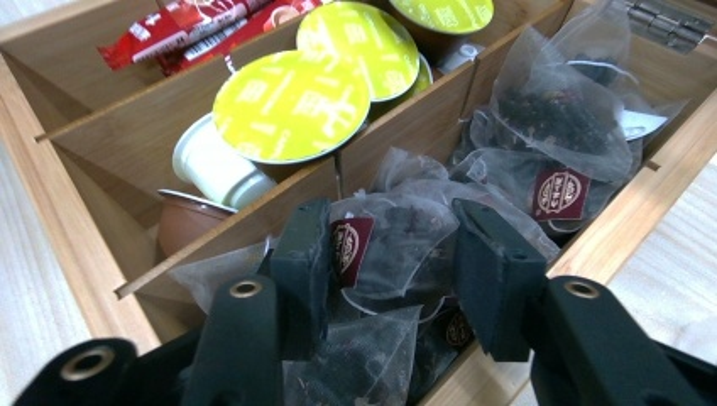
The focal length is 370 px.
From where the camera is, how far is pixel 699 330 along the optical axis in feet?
0.520

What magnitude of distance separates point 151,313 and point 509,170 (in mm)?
129

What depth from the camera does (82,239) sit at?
0.102 meters

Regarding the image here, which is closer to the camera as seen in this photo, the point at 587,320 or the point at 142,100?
the point at 587,320

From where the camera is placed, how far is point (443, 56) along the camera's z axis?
172mm

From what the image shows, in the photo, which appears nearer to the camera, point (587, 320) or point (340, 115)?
point (587, 320)

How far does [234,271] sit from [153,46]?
106 mm

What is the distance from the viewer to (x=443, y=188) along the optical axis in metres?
0.114

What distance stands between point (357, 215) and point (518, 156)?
0.082 m

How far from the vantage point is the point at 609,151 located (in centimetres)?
12.3

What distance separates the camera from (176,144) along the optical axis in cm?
15.3

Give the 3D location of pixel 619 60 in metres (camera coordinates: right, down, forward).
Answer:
(0.104, -0.056, 0.144)

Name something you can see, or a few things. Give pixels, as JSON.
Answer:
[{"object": "clear tea bag", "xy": [406, 224]}]

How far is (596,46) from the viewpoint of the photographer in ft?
0.478

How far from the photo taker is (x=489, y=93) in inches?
6.35

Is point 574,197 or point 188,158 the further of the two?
point 188,158

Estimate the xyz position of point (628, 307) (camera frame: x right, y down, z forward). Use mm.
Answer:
(122, 47, 165)

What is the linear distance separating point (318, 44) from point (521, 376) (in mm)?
134
